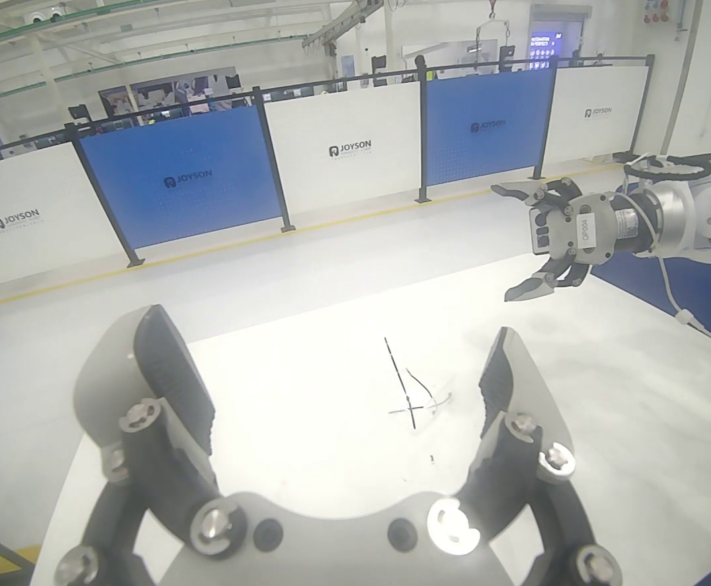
### Range to the spot at pixel x=613, y=374 (m)?
0.46

### ok so the spot at pixel x=136, y=16 and the spot at pixel x=515, y=502, which one is further away from the camera in this shot
spot at pixel x=136, y=16

### Could you check if the spot at pixel x=344, y=441 is closer to the camera than 0.2 m? Yes or no?
no

